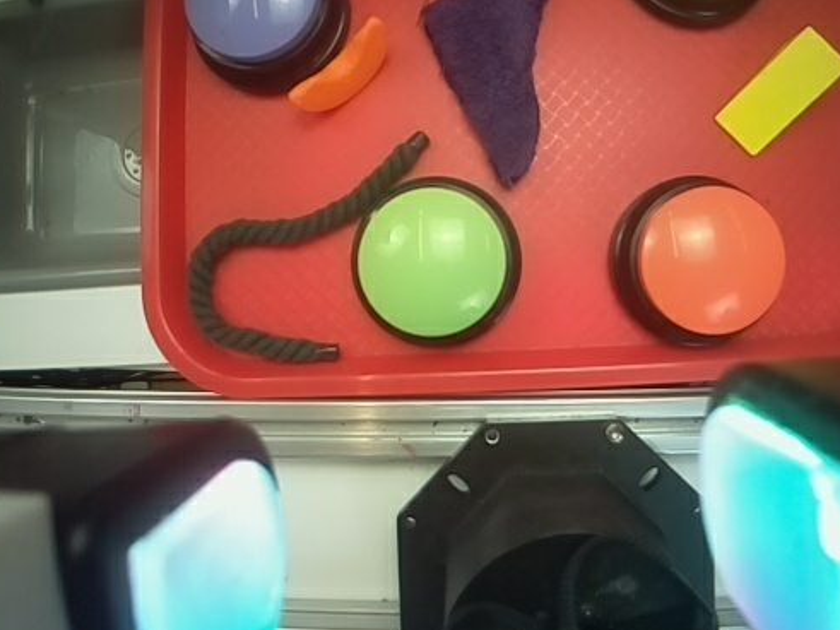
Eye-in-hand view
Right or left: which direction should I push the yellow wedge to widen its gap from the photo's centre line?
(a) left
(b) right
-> (b) right
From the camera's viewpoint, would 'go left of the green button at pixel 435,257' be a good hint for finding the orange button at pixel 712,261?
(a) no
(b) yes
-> (a) no
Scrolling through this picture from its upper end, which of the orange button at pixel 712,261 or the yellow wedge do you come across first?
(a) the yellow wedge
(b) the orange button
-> (a) the yellow wedge
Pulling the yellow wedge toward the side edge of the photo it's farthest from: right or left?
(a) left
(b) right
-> (a) left
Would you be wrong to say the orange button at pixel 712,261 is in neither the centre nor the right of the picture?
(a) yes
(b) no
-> (a) yes
